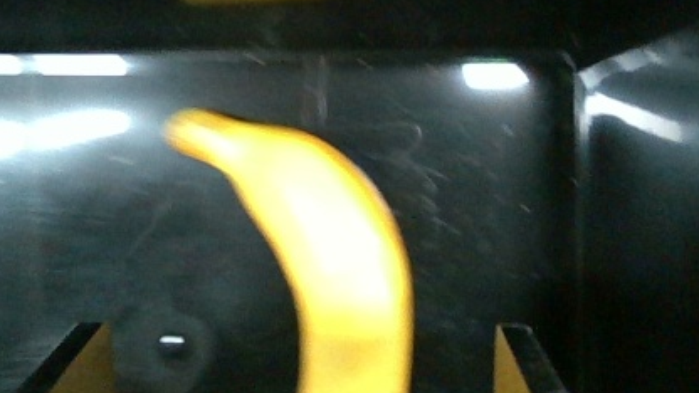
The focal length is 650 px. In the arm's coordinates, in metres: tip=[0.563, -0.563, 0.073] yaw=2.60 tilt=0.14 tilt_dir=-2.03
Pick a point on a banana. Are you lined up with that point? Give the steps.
Banana: at (330, 229)
Spot straight below the gripper: (313, 322)
Error right in the picture ≈ 0.005 m
Error up in the picture ≈ 0.028 m
Picture right, in the arm's axes = (cos(yaw), sin(yaw)) = (cos(2.60), sin(2.60)) = (-0.857, 0.516)
Picture up, in the arm's axes = (-sin(yaw), cos(yaw)) = (-0.516, -0.857)
Move = error right * picture right + error up * picture up = 0.005 * (-0.857, 0.516) + 0.028 * (-0.516, -0.857) = (-0.019, -0.021) m
Goal = tip + move = (0.563, -0.563) + (-0.019, -0.021) = (0.544, -0.584) m
Length of the move = sqrt((-0.019)^2 + (-0.021)^2) = 0.028 m
Lined up (within 0.02 m)? 0.028 >= 0.02, so no
